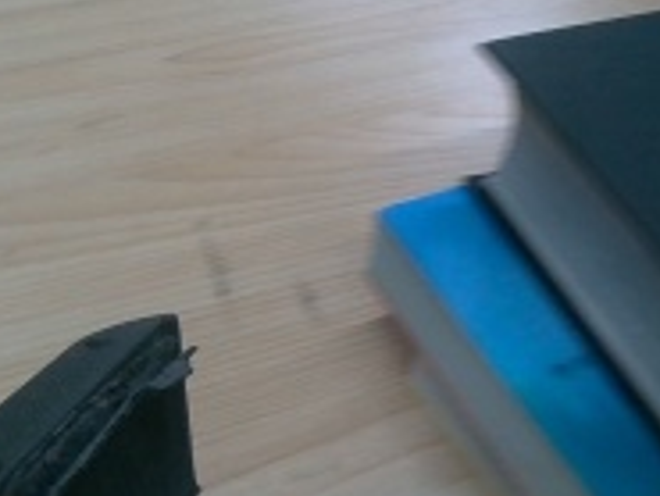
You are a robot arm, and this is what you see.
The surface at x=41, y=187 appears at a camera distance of 0.244 m.
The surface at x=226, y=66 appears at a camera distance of 0.286 m.
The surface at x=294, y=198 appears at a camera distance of 0.241 m.
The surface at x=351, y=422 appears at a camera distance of 0.188 m.
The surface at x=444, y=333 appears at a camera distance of 0.170 m.
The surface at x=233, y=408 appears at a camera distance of 0.191 m.
